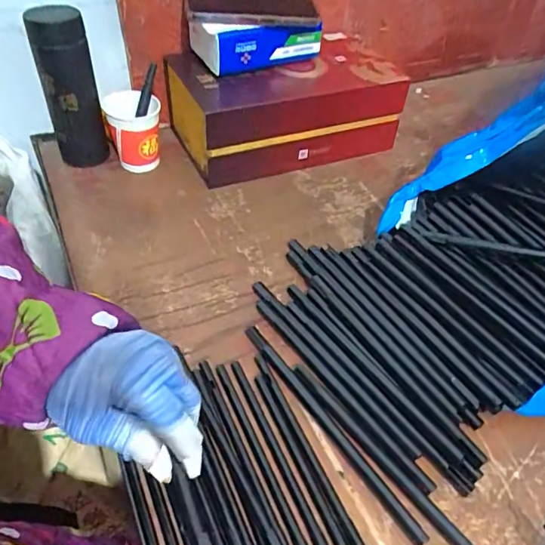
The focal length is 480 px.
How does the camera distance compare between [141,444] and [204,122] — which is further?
[204,122]

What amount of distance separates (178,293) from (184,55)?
33.5 centimetres

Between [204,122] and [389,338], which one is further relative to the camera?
[204,122]

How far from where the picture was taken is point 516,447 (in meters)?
0.409

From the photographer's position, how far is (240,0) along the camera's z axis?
22.73 inches

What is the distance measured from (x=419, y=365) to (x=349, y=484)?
0.124m

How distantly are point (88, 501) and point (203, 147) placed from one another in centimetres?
51.2

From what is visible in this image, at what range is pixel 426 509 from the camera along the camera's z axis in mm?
366

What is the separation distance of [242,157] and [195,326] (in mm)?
254

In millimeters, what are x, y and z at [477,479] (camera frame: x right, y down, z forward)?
(163, 165, 381)

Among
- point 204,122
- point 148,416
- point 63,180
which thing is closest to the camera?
point 148,416

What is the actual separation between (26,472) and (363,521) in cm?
47.8

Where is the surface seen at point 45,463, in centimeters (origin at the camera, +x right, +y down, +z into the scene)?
(-27.9, 23.5, 58.9)

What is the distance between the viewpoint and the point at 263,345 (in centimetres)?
45.6

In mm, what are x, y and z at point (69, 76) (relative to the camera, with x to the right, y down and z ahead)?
(-242, -233, 571)

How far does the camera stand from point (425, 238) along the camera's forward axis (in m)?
0.496

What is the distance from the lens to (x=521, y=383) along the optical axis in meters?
0.417

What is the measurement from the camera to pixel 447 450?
1.269 feet

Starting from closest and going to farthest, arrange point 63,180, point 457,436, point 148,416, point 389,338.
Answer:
point 148,416
point 457,436
point 389,338
point 63,180

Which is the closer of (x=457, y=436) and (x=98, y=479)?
(x=457, y=436)

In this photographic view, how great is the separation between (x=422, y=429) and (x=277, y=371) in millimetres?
134

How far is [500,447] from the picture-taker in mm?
409

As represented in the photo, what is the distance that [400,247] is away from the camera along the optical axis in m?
0.496
